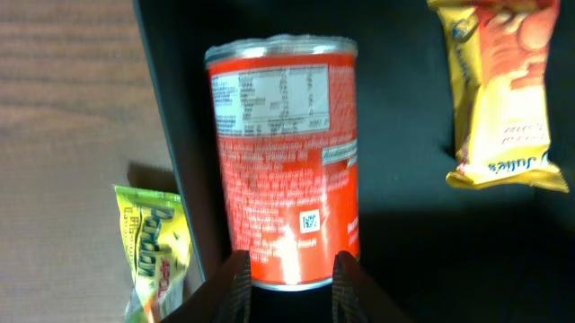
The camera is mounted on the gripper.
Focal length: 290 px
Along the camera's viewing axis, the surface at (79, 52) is 172 millimeters out.
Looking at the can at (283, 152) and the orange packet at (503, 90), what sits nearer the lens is the can.
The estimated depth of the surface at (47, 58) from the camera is 173 millimeters.
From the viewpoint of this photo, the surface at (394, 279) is 200 millimeters away.
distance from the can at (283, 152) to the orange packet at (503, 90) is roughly 119 millimeters
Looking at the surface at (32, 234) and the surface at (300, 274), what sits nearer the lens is the surface at (300, 274).
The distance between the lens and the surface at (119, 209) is 194 millimeters.
